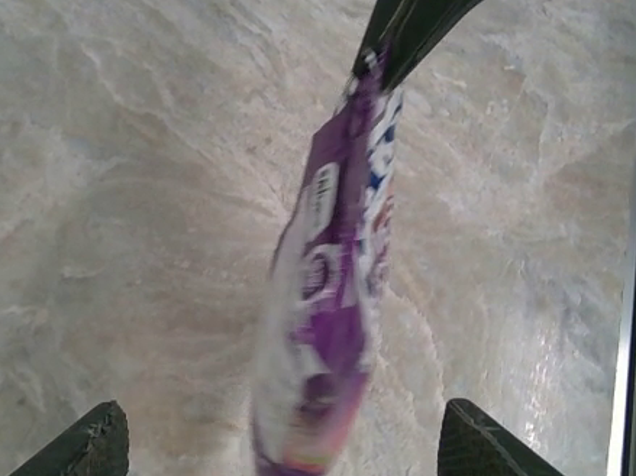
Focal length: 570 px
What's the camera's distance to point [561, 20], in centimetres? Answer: Approx. 44.7 centimetres
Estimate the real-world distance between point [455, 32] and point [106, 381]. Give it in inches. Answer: Approx. 13.6 inches
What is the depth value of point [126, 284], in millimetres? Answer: Approx. 336 millimetres
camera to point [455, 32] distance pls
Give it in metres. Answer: Approx. 0.434 metres
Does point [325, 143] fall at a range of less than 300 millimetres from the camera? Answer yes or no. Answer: Yes
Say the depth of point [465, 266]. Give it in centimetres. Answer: Approx. 35.9 centimetres
